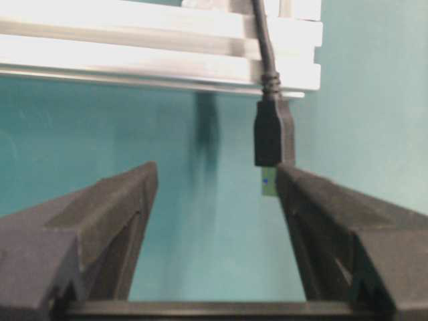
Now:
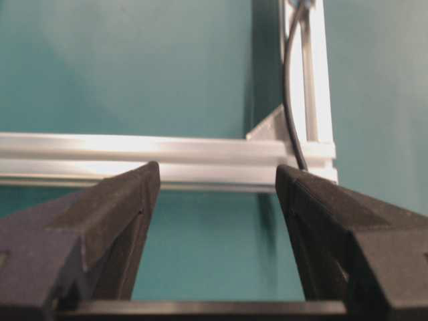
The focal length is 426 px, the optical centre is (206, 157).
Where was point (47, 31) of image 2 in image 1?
out of view
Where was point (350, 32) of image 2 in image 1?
out of view
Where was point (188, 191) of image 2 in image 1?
[88, 86]
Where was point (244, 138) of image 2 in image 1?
[182, 5]
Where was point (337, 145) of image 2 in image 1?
[324, 24]
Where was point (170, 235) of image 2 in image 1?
[58, 152]
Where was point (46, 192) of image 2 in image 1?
out of view
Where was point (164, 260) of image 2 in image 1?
[49, 190]
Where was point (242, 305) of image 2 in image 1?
on the gripper
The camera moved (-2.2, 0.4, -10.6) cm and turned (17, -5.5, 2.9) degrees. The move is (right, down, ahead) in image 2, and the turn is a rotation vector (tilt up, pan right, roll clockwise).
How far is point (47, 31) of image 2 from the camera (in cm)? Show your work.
Same point in image 1: out of view, so can't triangulate
Estimated depth: about 34.5 cm
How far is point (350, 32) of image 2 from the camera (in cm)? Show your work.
Same point in image 1: out of view, so can't triangulate
Estimated depth: about 35.2 cm
